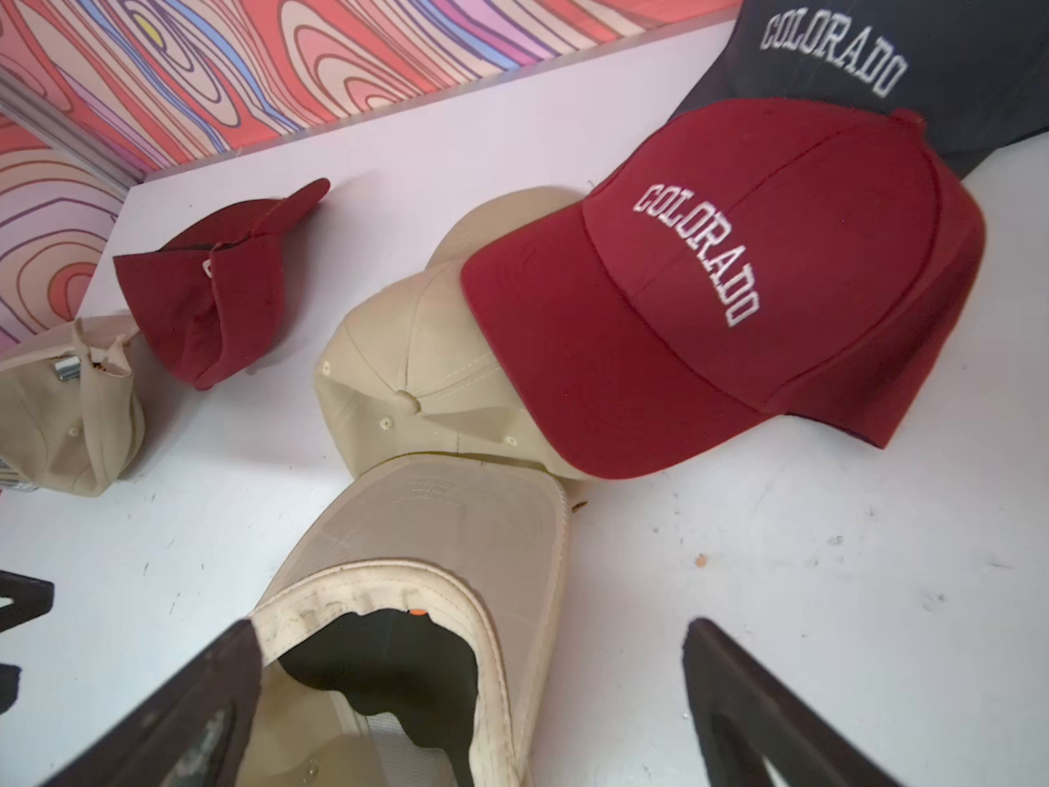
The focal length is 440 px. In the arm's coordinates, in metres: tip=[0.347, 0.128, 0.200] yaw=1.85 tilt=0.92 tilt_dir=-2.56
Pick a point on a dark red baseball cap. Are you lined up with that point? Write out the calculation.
Dark red baseball cap: pixel (752, 282)
Going straight down, the gripper lands at: (597, 613)
Gap right in the image ~ 0.096 m
Gap up in the image ~ 0.135 m
Image right, in the arm's axes = (cos(yaw), sin(yaw)) = (cos(1.85), sin(1.85)) = (-0.276, 0.961)
Image up, in the arm's axes = (-sin(yaw), cos(yaw)) = (-0.961, -0.276)
Move = gap right * image right + gap up * image up = 0.096 * (-0.276, 0.961) + 0.135 * (-0.961, -0.276) = (-0.156, 0.055) m
Goal = tip + move = (0.347, 0.128) + (-0.156, 0.055) = (0.191, 0.183) m
Distance to move = sqrt((-0.156)**2 + 0.055**2) = 0.165 m
Lined up (within 0.02 m)? 0.165 >= 0.02, so no
